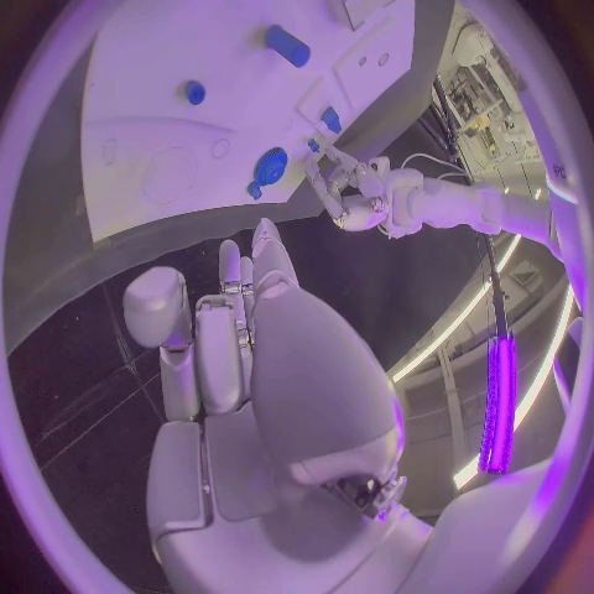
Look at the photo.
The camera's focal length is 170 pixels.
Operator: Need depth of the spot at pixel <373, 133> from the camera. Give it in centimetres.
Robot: approx. 34.8 cm
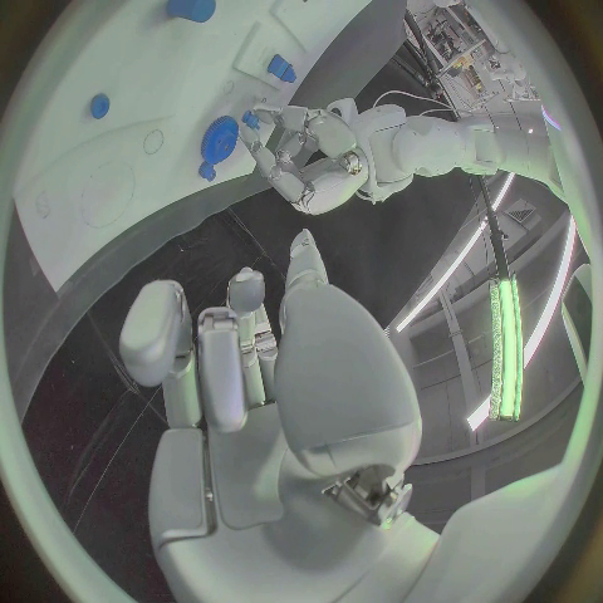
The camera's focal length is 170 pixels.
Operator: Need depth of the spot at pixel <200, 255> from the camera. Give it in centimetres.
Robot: approx. 71.9 cm
